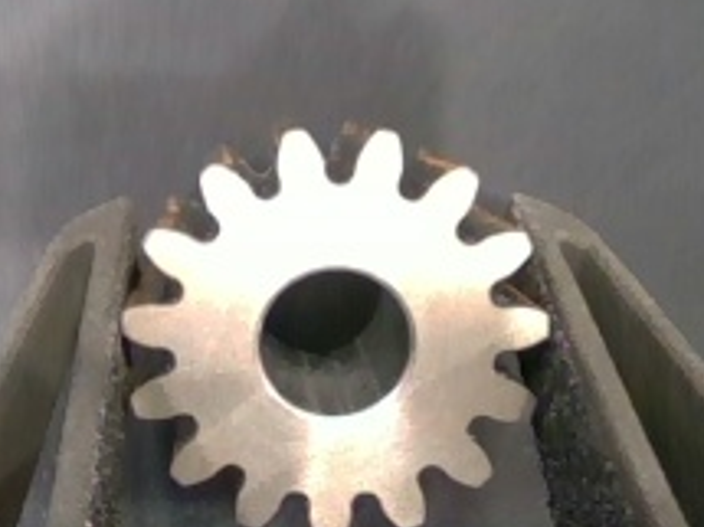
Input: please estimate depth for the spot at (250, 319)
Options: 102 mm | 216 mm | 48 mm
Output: 102 mm
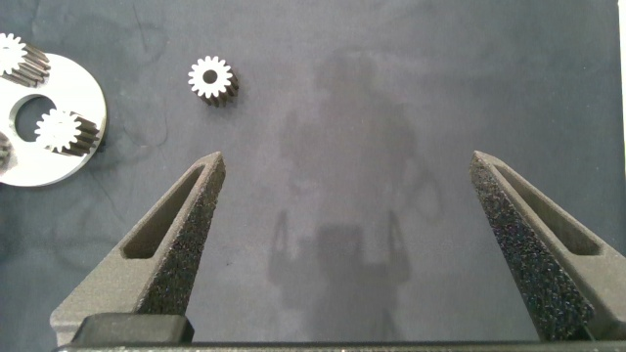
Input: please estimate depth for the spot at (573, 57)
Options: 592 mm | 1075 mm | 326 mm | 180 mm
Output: 326 mm
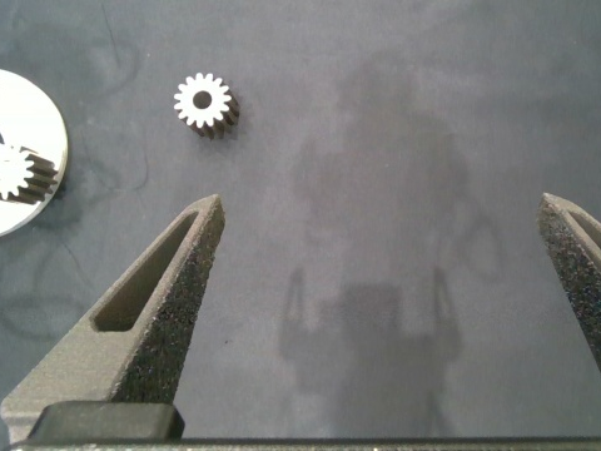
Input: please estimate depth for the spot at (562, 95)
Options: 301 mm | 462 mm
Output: 301 mm
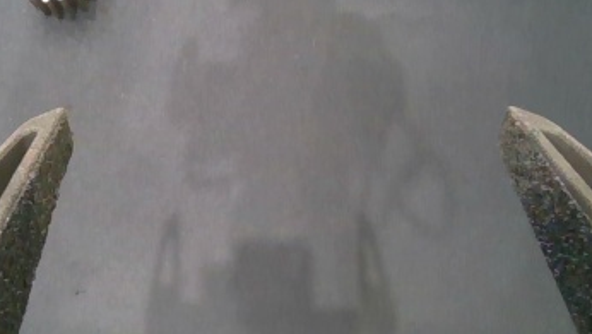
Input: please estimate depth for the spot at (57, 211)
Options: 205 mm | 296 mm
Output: 296 mm
